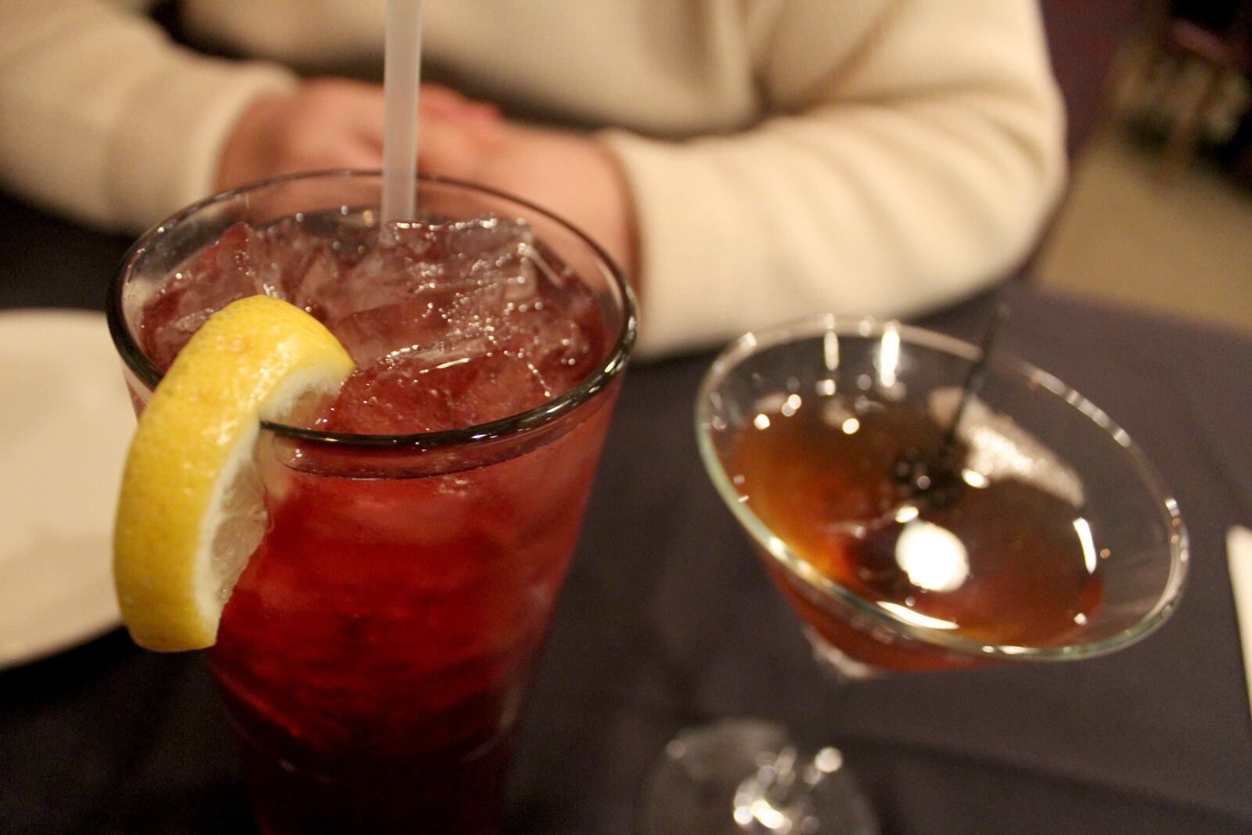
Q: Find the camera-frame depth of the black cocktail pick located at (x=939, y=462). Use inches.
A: ~12.1 inches.
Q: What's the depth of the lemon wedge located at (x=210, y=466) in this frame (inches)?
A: ~7.2 inches.
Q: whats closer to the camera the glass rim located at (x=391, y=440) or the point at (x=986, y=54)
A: The glass rim located at (x=391, y=440).
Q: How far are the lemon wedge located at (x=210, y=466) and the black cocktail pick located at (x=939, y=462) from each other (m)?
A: ~0.187 meters.
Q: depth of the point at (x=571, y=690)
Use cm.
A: ~28.7 centimeters.
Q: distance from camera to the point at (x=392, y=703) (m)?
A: ~0.231 meters.
